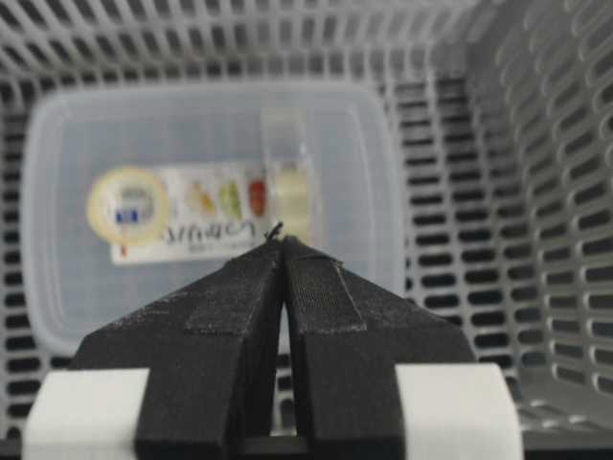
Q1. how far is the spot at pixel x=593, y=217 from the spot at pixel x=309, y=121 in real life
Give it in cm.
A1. 17.4

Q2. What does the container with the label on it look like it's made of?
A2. It looks like it's made of translucent plastic.

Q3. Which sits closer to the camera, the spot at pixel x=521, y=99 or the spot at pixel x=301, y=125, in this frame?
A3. spot at pixel x=301, y=125

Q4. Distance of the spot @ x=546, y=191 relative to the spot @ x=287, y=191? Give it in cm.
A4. 18.0

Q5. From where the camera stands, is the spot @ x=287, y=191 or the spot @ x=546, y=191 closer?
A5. spot @ x=287, y=191

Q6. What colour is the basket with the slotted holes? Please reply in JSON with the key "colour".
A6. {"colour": "grey"}

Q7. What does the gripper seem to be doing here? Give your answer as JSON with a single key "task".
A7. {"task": "reaching into a basket, probably to pick up the container inside"}

